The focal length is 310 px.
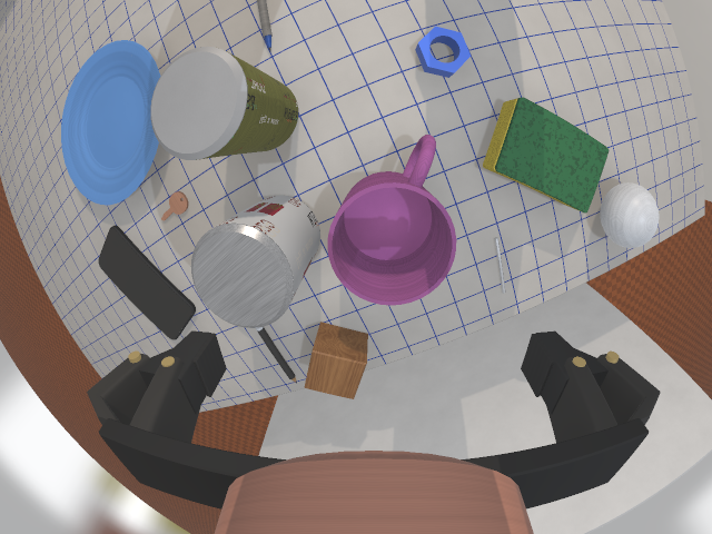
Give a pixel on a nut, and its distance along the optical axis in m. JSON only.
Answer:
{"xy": [447, 40], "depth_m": 0.204}

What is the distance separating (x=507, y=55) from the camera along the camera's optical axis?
0.211 metres

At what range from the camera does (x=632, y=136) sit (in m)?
0.220

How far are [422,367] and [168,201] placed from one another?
72.0 centimetres

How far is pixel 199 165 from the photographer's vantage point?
0.268 meters

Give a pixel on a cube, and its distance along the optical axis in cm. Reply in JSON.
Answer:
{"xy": [337, 361], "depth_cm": 27.9}

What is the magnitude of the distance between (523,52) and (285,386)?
17.73 inches

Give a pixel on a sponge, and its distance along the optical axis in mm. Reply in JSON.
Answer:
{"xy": [545, 154], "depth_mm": 209}

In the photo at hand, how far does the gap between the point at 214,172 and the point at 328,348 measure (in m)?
0.201

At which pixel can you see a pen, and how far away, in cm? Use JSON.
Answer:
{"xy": [276, 353], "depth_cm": 33.6}

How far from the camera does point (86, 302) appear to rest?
1.139ft

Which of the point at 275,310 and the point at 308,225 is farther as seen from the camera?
the point at 308,225

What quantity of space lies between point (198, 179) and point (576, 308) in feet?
2.861

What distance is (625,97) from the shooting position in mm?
205

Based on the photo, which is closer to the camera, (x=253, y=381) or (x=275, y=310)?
(x=275, y=310)

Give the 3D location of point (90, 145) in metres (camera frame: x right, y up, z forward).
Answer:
(-0.318, 0.143, 0.257)

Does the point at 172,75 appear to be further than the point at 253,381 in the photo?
No

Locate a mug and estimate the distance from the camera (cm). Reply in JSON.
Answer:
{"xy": [393, 235], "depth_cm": 28.0}

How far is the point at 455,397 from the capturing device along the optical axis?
65.0 cm

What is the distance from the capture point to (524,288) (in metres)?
0.297

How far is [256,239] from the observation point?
177mm

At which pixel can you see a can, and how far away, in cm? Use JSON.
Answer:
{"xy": [256, 260], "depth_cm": 18.2}

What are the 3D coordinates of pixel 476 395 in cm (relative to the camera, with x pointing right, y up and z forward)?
(26.9, -29.1, 62.5)
